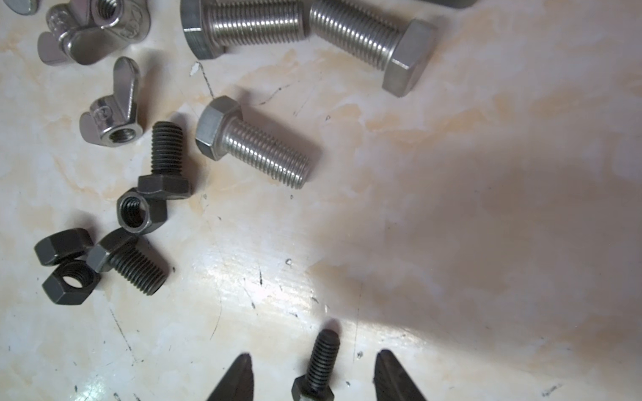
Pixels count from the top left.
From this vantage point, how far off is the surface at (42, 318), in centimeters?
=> 17.4 centimeters, roughly.
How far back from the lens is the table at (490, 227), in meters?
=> About 0.125 meters from the camera.
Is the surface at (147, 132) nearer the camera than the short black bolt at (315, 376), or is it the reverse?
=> The short black bolt at (315, 376) is in front.
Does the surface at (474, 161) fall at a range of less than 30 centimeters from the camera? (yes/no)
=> Yes.
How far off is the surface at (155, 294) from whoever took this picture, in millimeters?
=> Somewhere near 157 millimeters.
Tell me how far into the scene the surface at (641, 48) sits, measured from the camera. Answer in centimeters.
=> 11.3 centimeters or so.
